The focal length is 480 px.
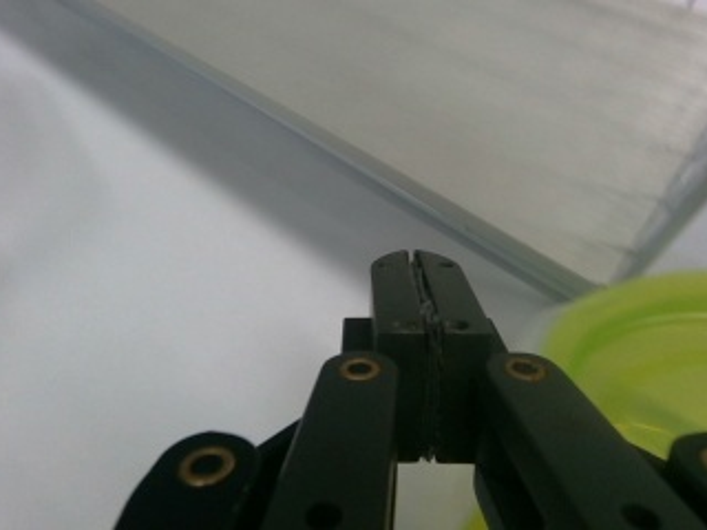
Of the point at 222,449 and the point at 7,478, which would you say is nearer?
the point at 222,449

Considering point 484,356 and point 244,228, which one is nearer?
point 484,356

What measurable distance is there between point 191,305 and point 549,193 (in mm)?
138

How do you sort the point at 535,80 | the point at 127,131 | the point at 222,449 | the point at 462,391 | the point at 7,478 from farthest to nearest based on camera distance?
1. the point at 127,131
2. the point at 535,80
3. the point at 7,478
4. the point at 462,391
5. the point at 222,449

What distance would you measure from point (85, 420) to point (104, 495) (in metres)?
0.03

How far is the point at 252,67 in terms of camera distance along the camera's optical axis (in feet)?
0.71

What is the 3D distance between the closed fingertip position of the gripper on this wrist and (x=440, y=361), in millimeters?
33

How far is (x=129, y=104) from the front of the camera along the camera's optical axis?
0.24 meters

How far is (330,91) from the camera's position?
206 millimetres

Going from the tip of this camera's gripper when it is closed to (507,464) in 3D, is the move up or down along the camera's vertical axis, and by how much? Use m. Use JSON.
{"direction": "down", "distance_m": 0.019}

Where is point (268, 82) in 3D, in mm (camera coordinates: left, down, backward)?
(37, -80, -212)

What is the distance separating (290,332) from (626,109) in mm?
157

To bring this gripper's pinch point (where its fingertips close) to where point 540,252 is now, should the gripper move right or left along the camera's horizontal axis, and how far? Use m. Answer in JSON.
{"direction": "right", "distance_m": 0.050}

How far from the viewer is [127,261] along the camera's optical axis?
194 millimetres

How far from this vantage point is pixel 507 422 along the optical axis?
0.209ft

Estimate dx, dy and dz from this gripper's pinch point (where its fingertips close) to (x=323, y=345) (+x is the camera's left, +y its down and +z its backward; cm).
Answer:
(2.3, 2.0, -5.6)

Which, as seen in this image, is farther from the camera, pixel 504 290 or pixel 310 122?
pixel 310 122

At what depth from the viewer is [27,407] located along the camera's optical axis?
0.17 metres

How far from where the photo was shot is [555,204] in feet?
0.55

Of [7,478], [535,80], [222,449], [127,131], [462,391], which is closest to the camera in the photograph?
[222,449]

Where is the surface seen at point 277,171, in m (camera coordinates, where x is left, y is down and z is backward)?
(0.032, -0.040, -0.207)

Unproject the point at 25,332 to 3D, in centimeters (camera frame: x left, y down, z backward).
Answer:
(12.4, 2.6, -18.4)

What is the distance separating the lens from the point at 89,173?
218 millimetres

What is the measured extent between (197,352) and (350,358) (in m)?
0.11

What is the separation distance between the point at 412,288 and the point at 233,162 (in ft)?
0.47

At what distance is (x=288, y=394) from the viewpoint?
6.37 inches

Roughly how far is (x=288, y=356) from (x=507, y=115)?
0.415 ft
